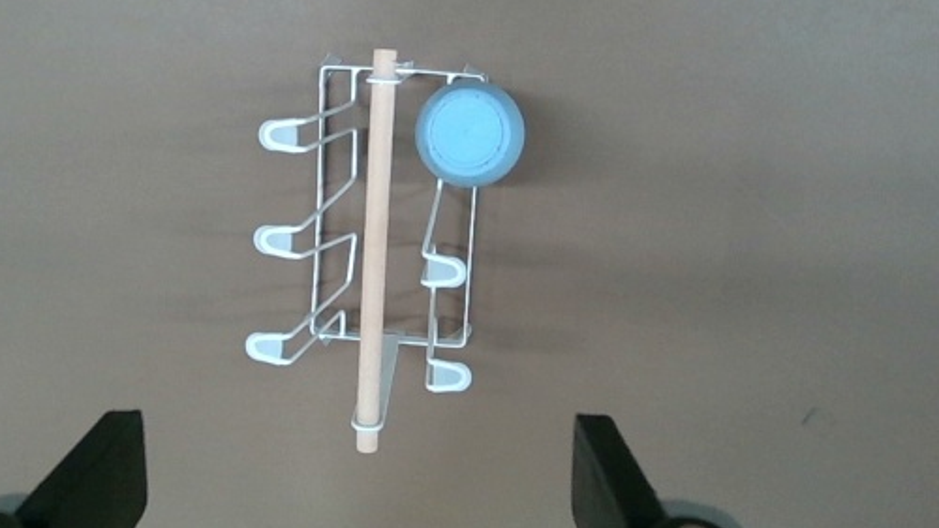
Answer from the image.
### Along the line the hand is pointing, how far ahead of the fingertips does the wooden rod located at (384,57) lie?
263 mm.

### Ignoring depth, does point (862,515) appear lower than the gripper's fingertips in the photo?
Yes.

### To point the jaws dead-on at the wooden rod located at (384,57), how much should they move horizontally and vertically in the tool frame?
Left by 2 mm, up by 111 mm.

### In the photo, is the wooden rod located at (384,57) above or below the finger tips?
Above.

